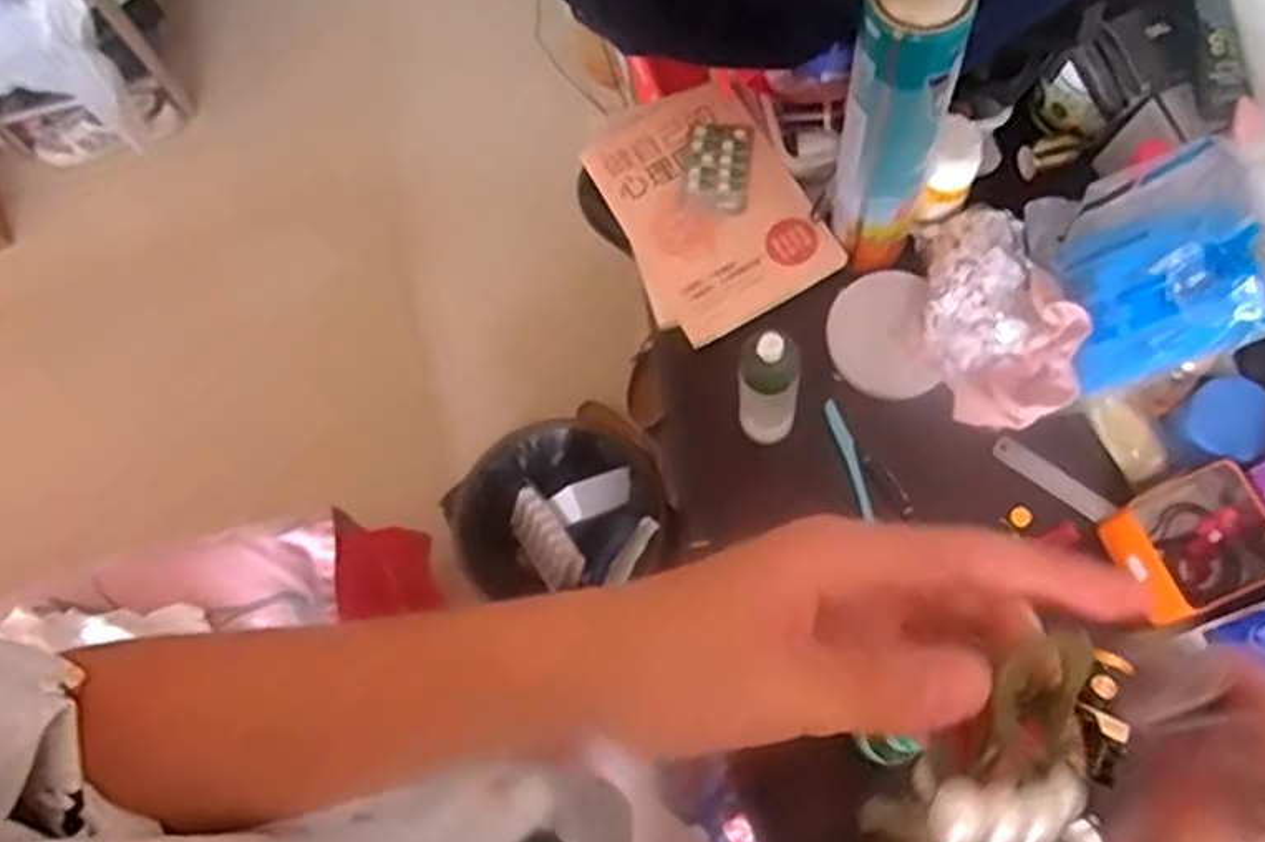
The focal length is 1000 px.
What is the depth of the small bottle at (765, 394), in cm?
73.0
